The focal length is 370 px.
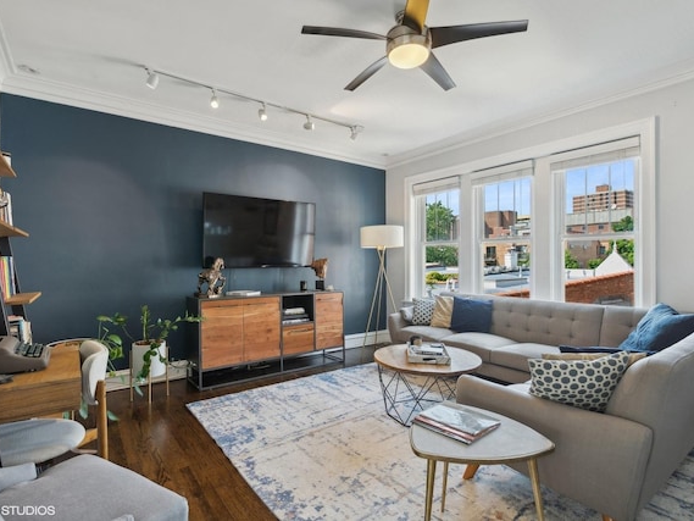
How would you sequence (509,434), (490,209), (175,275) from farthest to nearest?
1. (490,209)
2. (175,275)
3. (509,434)

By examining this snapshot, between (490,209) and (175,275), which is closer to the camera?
(175,275)

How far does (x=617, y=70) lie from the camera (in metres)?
3.02

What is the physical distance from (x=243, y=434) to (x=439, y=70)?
2.83m

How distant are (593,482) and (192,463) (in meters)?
2.11

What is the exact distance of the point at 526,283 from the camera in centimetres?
424

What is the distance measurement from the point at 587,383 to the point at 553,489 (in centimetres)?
59

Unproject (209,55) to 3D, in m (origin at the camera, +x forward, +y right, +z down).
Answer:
(2.79, -1.03, -1.53)

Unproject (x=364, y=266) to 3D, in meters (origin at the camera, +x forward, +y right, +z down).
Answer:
(5.47, 0.25, 0.09)

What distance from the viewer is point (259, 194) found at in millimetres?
4424

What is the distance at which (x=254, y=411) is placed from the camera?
2997 millimetres

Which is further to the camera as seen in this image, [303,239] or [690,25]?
[303,239]

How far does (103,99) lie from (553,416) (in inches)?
166

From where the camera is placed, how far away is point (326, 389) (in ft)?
11.5

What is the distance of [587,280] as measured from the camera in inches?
148

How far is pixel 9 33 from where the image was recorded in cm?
252

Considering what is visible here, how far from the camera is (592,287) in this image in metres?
3.72

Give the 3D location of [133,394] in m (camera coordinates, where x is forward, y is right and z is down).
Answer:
(3.39, -1.94, 1.22)

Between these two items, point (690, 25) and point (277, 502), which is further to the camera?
point (690, 25)

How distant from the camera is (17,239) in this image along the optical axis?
10.3 ft

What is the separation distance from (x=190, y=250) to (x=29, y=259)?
1.30 m

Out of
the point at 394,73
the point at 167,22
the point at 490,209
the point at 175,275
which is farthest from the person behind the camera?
the point at 490,209

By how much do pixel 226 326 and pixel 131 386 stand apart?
0.92 metres
